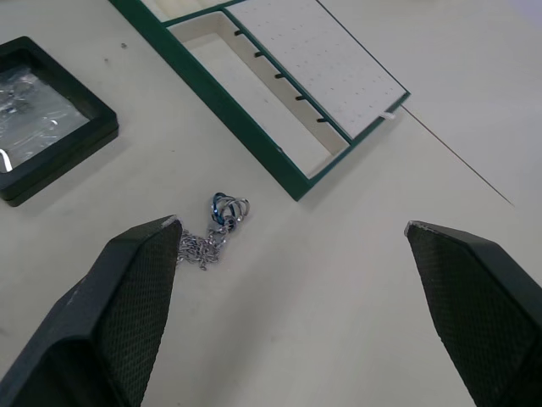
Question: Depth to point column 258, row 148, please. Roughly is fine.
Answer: 22 cm.

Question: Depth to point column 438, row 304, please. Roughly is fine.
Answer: 9 cm.

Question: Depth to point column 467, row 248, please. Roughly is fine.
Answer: 7 cm.

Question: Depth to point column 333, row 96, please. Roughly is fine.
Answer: 25 cm.

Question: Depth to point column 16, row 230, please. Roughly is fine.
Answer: 16 cm.

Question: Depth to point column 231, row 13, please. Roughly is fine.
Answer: 25 cm.

